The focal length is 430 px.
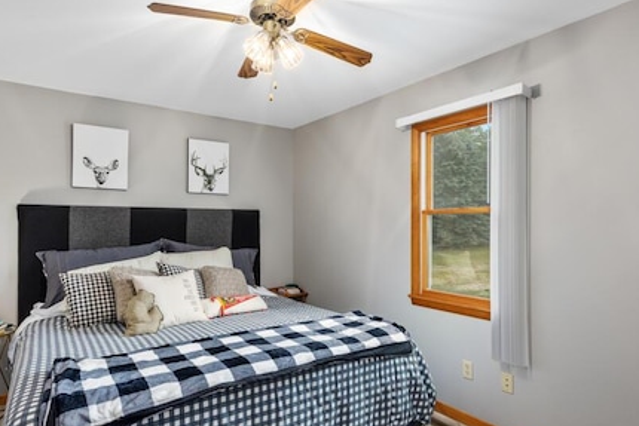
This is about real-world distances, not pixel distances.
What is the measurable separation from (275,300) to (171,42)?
200 cm

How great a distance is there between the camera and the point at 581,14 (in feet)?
7.37

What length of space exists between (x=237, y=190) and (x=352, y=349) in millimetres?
2463

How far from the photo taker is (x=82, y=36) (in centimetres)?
241

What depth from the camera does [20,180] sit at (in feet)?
10.2

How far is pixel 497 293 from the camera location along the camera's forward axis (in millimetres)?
2508

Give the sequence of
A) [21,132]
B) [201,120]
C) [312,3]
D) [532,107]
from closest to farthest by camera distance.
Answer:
[312,3] → [532,107] → [21,132] → [201,120]

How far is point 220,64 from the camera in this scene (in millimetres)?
2812

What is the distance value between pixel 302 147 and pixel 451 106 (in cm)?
190

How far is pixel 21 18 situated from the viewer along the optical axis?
2.21 meters

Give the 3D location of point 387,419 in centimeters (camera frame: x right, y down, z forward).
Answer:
(34, 106, 213)

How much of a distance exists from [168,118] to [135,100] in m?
0.31

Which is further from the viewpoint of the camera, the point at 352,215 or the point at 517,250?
the point at 352,215

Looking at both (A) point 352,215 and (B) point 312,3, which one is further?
(A) point 352,215

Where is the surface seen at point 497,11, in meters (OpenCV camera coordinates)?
(0.88, -1.00, 2.21)

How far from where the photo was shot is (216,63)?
9.14 ft

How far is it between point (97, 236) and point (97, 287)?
848 millimetres

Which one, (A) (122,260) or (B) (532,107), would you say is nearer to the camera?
(B) (532,107)

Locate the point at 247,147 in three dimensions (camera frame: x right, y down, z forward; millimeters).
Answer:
(-710, -630, 4211)

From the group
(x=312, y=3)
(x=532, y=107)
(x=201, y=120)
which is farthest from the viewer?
(x=201, y=120)

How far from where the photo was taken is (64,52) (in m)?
2.62

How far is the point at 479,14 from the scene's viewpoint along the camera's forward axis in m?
2.24

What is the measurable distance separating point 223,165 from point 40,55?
166 cm
